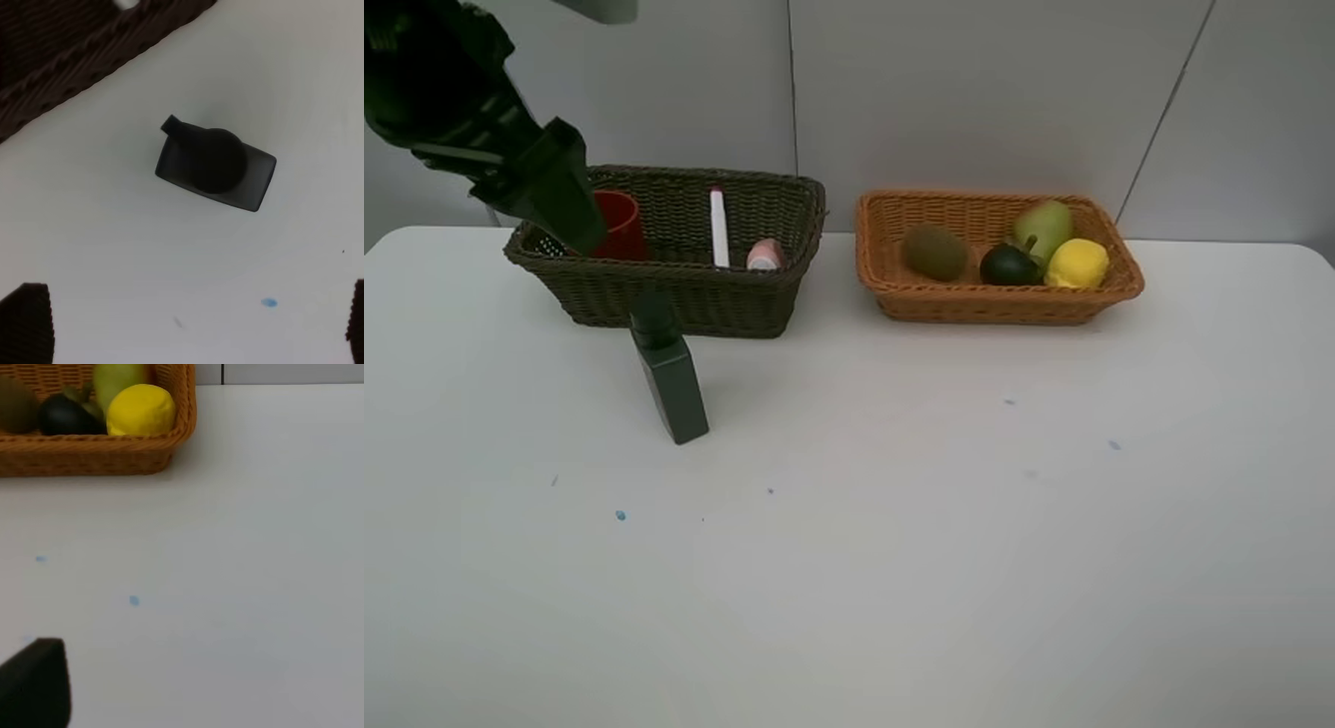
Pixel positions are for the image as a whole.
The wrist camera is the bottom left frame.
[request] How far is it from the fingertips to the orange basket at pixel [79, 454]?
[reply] 411 mm from the fingertips.
